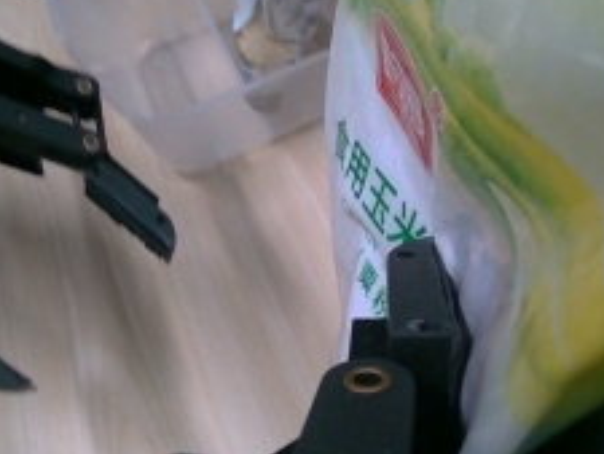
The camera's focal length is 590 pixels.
<question>Locate the tub with one point.</question>
<answer>(146, 52)</answer>
<question>From the camera, how far is the surface at (138, 141)? Measure in centimeters.</question>
<answer>36.1 centimeters</answer>
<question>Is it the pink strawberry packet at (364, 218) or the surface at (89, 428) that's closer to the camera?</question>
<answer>can't see any pink strawberry packet</answer>
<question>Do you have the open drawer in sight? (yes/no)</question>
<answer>no</answer>
<question>Can the camera see the bag right now? (yes/no)</question>
<answer>yes</answer>
